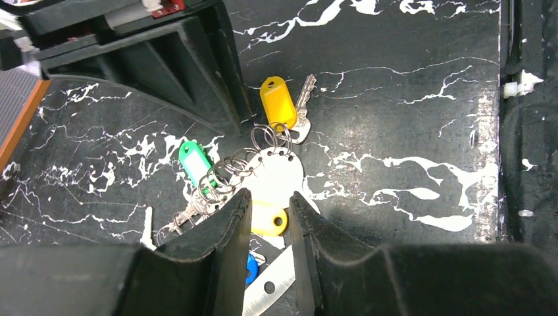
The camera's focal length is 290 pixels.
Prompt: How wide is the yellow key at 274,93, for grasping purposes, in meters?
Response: I'd estimate 0.023 m.

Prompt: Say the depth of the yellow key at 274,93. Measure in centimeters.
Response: 21.4 cm or so.

